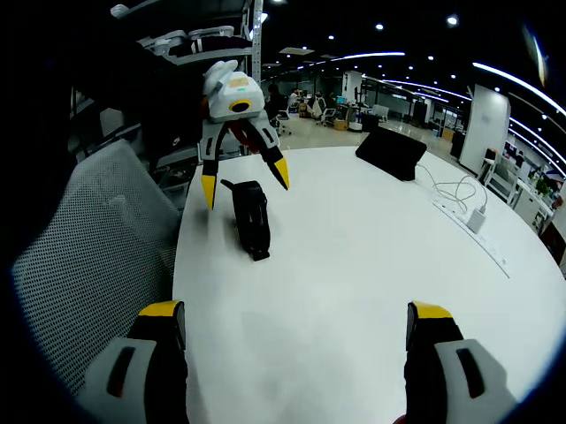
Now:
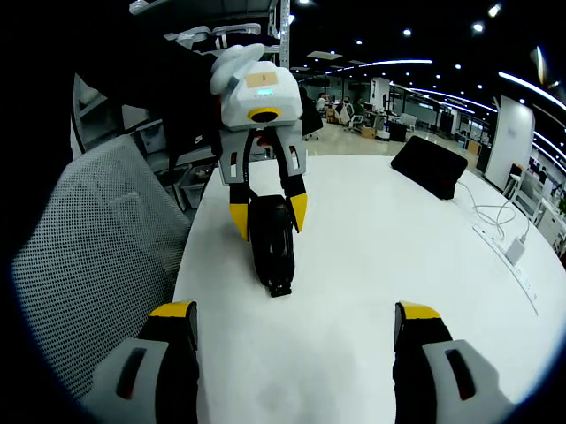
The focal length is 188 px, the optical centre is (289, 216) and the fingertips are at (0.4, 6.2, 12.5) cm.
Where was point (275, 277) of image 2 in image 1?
[255, 244]
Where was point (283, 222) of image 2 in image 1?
[258, 198]
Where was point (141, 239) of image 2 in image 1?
[140, 235]
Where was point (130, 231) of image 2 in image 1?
[129, 228]
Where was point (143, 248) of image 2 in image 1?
[142, 243]
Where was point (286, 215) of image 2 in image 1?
[260, 194]
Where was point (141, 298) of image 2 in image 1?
[140, 289]
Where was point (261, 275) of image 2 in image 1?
[244, 244]
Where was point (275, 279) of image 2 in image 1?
[255, 245]
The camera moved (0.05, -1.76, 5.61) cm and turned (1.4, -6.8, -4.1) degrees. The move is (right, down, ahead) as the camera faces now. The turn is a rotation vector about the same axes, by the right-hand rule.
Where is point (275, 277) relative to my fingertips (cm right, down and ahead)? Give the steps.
Match in image 1: (255, 244)
Lens distortion: too large to triangulate
Depth ≈ 19.5 cm
Right of the camera ≈ -1.5 cm
Down from the camera ≈ 6.6 cm
Offset = (right, down, depth) - fingertips = (-1.5, 6.6, 19.5) - (0.4, 6.2, 12.5) = (-1.9, 0.4, 7.0) cm
Between the fingers? no
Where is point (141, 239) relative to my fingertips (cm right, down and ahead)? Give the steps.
Match in image 1: (140, 235)
Lens distortion: significant, but it mostly cancels in the depth
Without the rotation = (140, 235) rotated by (-1.4, 6.8, 4.1) degrees = (172, 229)
Disparity in x = 172 - 141 = 31 px
Pixels from centre = 172 - 289 = -117 px
Depth = (focal length · move right - pixels from centre · move ahead) / disparity = (188 · 0.05 - (-117) · 5.61) / 31 = (9.4 - (-656.37)) / 31 = 665.77 / 31 = 21.5 cm
Right of the camera ≈ -22.1 cm
Down from the camera ≈ 3.5 cm
Offset = (right, down, depth) - fingertips = (-22.1, 3.5, 21.5) - (0.4, 6.2, 12.5) = (-22.5, -2.7, 9.0) cm
Between the fingers? no
